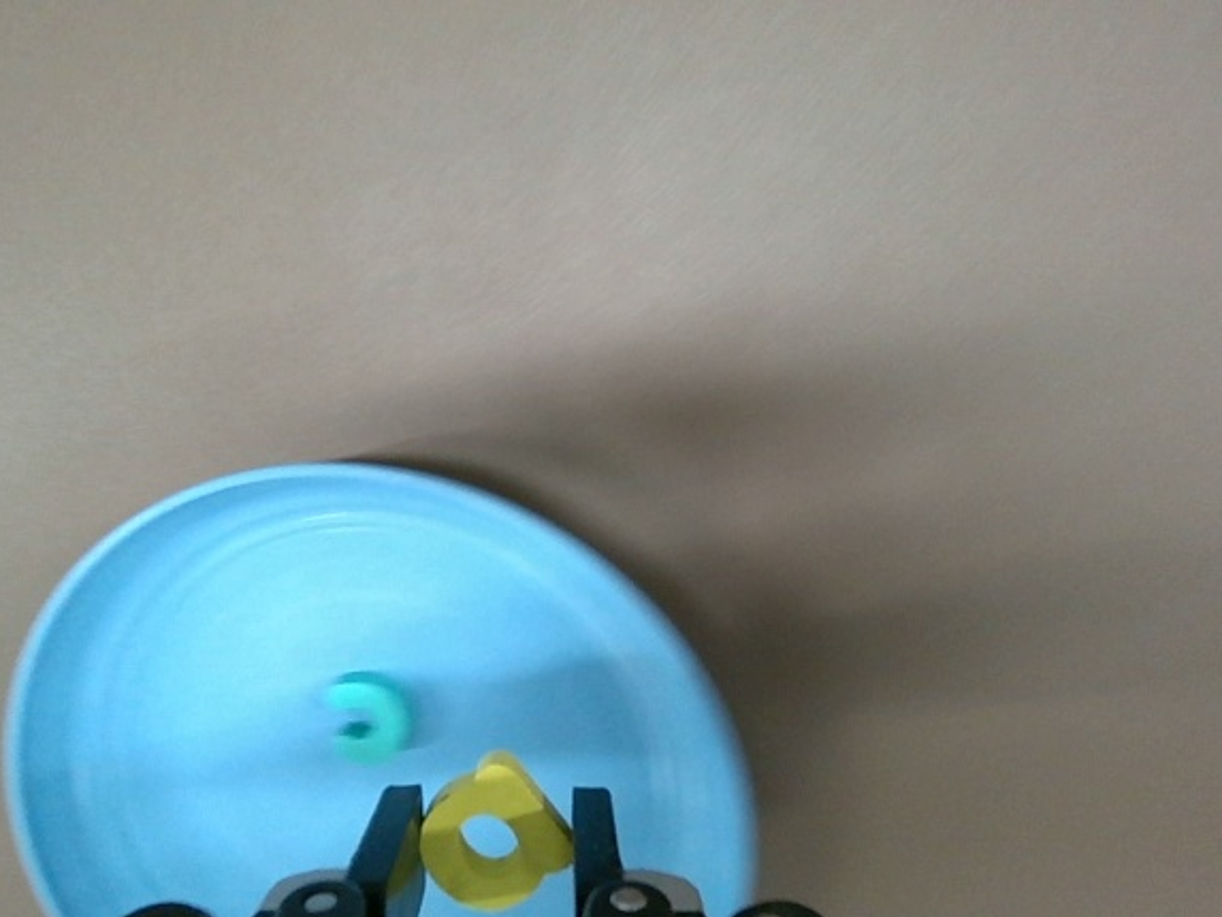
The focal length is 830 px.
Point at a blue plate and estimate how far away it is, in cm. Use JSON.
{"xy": [178, 768], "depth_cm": 23.6}
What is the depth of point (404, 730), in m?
0.22
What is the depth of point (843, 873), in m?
0.23
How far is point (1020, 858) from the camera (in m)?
0.22
